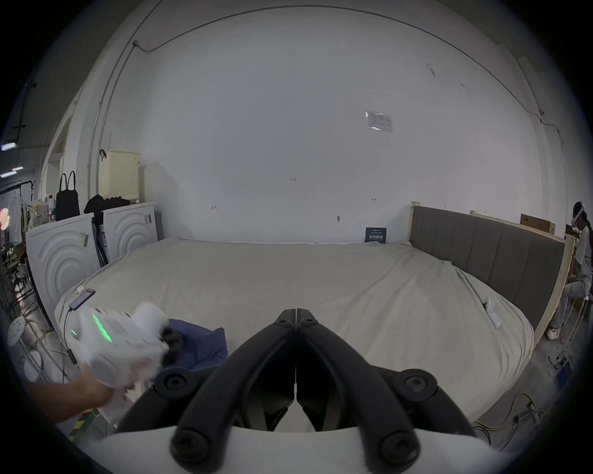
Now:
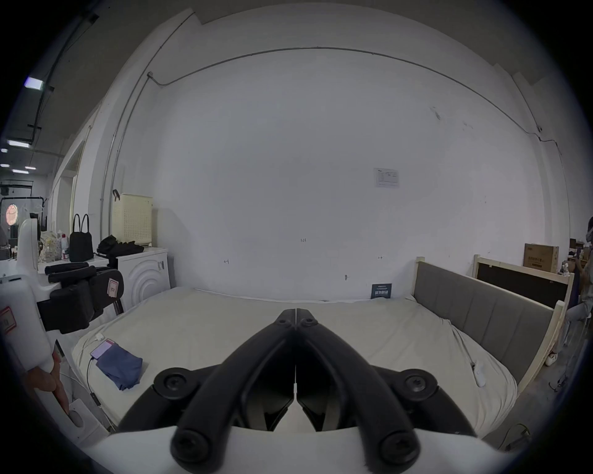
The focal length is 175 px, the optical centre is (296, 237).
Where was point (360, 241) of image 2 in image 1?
[352, 181]
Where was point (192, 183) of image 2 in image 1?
[179, 134]
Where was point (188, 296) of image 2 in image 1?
[174, 244]
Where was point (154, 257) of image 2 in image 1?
[140, 210]
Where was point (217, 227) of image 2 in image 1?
[204, 173]
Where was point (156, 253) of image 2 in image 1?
[143, 206]
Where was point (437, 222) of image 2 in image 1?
[432, 170]
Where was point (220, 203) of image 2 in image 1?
[207, 149]
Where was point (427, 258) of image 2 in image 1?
[422, 203]
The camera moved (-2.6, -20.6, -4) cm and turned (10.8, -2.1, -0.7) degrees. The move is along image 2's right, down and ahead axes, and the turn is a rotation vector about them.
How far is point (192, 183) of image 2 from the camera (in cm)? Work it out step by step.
In image 1: (179, 134)
Lens distortion: too large to triangulate
Depth ~ 141.7 cm
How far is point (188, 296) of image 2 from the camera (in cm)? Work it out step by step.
In image 1: (174, 244)
Lens distortion: too large to triangulate
Depth ~ 115.3 cm
